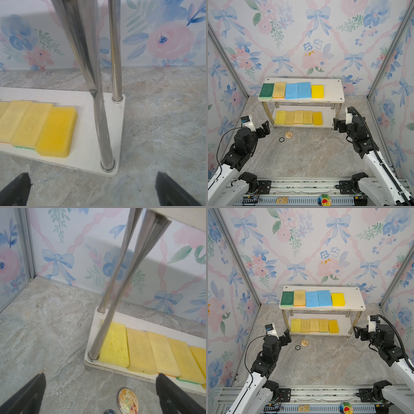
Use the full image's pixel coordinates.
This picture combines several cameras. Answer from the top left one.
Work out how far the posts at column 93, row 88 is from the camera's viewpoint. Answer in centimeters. I'd estimate 9.5 cm.
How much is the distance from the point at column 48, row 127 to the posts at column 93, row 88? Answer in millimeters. I get 246 mm.
